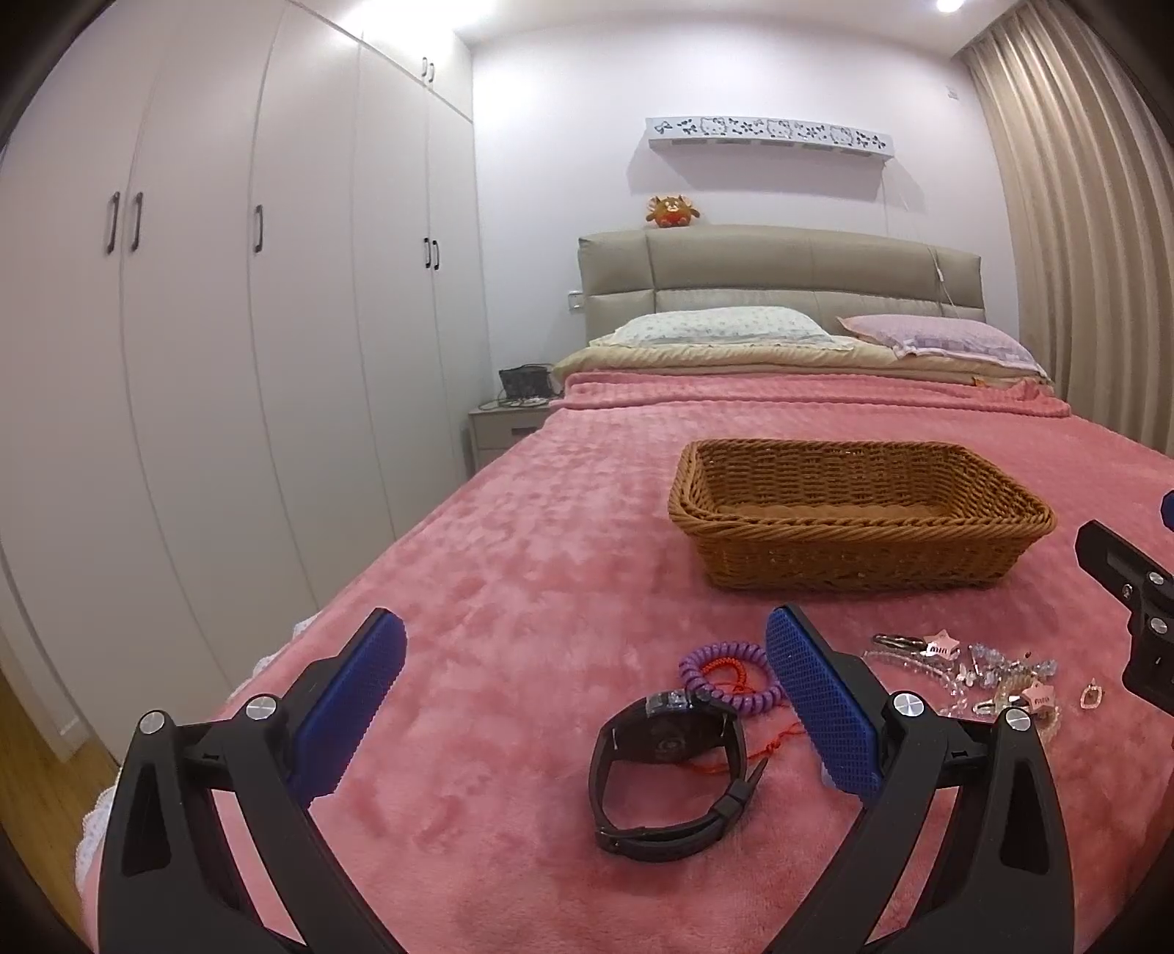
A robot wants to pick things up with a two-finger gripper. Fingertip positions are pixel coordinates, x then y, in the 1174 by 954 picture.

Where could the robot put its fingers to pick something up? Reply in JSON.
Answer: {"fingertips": [[566, 773], [793, 787]]}

